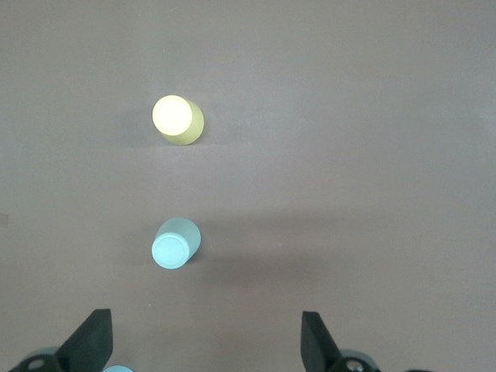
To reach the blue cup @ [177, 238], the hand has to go left.
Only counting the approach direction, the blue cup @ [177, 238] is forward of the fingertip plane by 31.1 cm.
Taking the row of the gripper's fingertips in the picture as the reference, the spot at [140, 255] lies above it.
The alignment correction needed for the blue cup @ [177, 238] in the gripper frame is 6.5 cm left and 3.0 cm down.
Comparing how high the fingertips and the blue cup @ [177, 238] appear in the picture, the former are lower.
